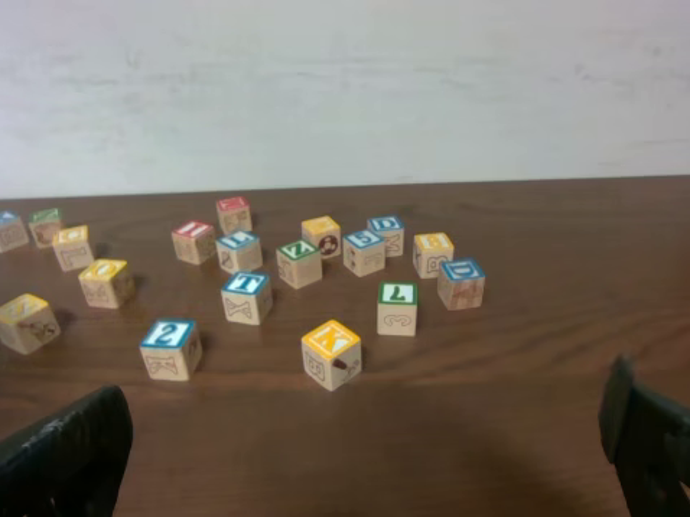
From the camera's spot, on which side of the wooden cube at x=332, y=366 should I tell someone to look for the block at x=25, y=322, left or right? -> left
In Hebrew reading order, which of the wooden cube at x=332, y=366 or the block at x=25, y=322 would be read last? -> the block
